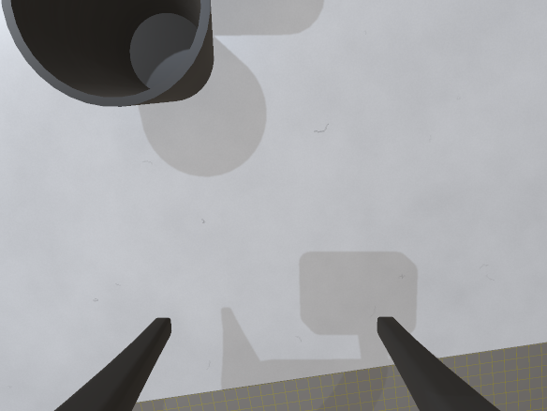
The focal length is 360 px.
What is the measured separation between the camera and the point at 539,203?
0.677 feet

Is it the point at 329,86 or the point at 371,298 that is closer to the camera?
the point at 329,86

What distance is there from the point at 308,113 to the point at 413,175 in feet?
0.225

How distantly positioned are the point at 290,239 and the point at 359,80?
3.74 inches

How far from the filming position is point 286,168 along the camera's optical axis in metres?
0.199

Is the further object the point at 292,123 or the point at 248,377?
the point at 248,377

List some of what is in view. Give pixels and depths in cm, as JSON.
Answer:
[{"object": "cup", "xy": [114, 37], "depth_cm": 16.7}]

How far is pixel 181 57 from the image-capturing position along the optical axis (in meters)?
0.184

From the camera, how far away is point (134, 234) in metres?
0.204

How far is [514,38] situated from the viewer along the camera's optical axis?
0.190m

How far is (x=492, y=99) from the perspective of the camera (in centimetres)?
19.5

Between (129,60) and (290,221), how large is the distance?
0.121 meters

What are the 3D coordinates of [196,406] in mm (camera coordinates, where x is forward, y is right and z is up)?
(1028, -224, -581)

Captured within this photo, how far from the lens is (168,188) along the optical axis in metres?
0.200

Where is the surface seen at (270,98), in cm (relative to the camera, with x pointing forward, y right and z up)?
(19.2, -0.2, 5.7)

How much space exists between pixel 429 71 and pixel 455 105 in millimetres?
23

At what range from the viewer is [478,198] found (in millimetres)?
205
